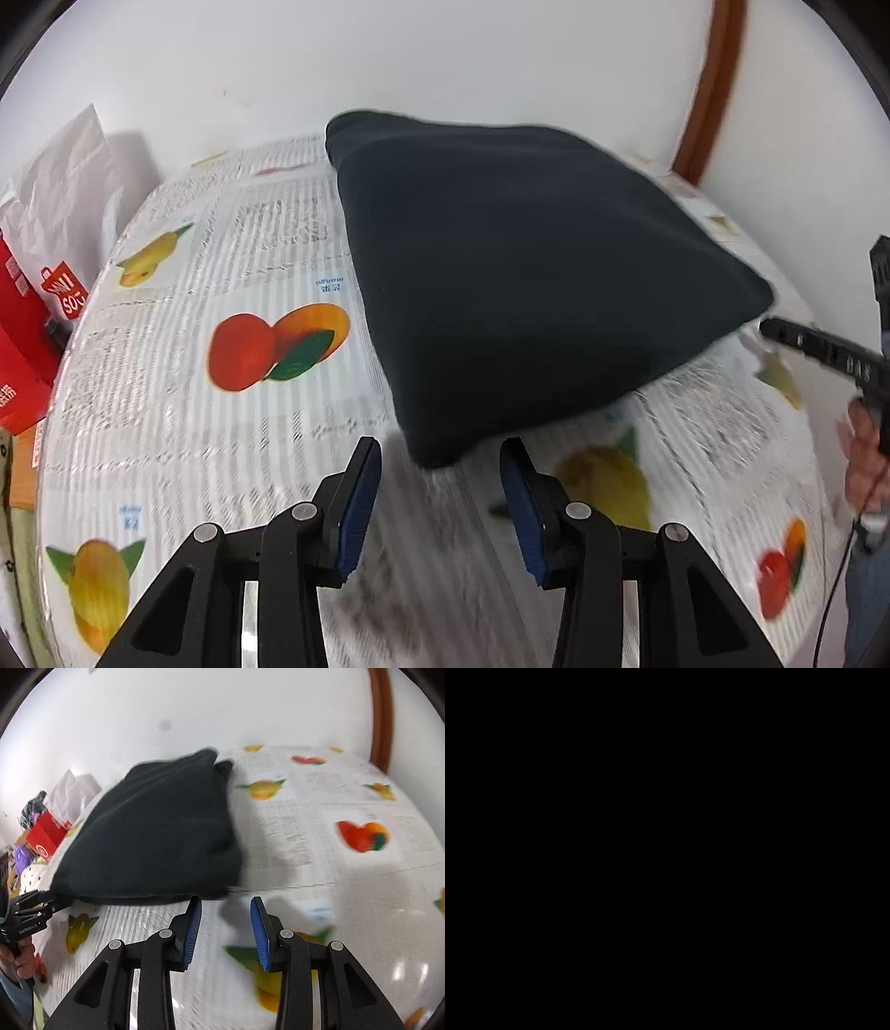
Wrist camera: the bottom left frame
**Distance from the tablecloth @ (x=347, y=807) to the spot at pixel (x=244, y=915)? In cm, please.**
Roughly 20.4cm

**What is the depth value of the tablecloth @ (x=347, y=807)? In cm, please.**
Roughly 19.3cm

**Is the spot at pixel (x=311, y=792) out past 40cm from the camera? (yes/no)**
No

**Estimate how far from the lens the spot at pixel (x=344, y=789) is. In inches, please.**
Roughly 8.7in

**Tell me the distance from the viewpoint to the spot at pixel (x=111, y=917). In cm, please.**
Roughly 15.7cm

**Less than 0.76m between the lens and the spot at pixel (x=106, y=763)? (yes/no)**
Yes

